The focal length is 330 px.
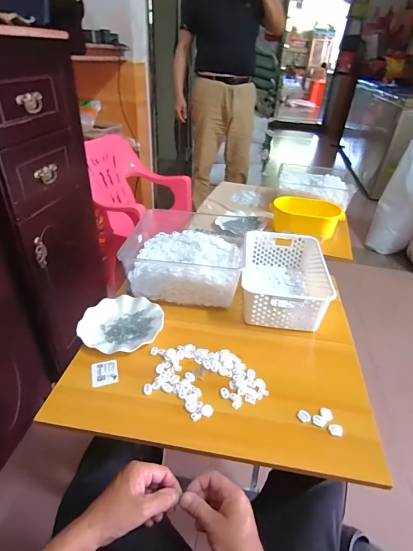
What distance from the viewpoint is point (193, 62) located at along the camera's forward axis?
184.0cm

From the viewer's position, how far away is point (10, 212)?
2.562 ft

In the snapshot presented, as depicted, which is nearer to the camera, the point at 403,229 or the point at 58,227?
the point at 58,227

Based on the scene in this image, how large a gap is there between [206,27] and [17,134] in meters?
1.576

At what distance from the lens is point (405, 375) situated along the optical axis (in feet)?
4.139

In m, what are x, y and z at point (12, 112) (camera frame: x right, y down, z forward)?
(-0.438, -0.367, 0.738)

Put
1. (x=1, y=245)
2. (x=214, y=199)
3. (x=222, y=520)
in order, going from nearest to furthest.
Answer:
(x=222, y=520) → (x=1, y=245) → (x=214, y=199)

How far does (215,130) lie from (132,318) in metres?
1.498

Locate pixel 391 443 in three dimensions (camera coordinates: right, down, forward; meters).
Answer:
(0.633, 0.575, 1.123)

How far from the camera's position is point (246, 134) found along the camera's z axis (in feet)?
6.426

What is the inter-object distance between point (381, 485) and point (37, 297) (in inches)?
35.58

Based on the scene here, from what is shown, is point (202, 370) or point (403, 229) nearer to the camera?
point (202, 370)

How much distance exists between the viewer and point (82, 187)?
106.1 centimetres

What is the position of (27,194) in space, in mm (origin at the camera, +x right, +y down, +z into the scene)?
(-450, -203, 823)

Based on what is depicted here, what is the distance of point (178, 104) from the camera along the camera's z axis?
191.5 cm

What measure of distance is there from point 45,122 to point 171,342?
0.658 m

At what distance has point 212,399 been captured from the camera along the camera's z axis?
2.016 ft

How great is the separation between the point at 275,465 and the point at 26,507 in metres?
0.773

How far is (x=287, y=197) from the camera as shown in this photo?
1228 millimetres

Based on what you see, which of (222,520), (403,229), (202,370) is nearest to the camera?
(222,520)

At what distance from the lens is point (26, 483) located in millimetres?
923

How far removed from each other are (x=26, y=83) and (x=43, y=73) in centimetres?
7.0

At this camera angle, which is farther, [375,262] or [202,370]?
[375,262]
